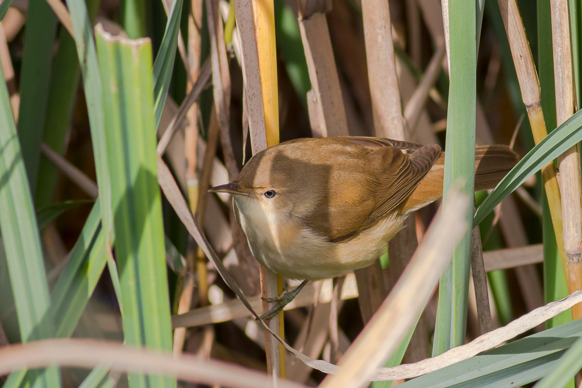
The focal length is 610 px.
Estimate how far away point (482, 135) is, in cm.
27.7
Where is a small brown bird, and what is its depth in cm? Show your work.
Position in the image: (340, 199)
Endpoints: (240, 225), (514, 153)
Size in pixels = √((514 - 240)² + (225 - 153)²) = 283 px
Actual size ≈ 10.6 cm
Depth = focal length · actual size / size in pixels = 610 · 10.6 / 283 = 22.8 cm
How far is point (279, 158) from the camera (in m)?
0.212
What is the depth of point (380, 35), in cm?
22.5
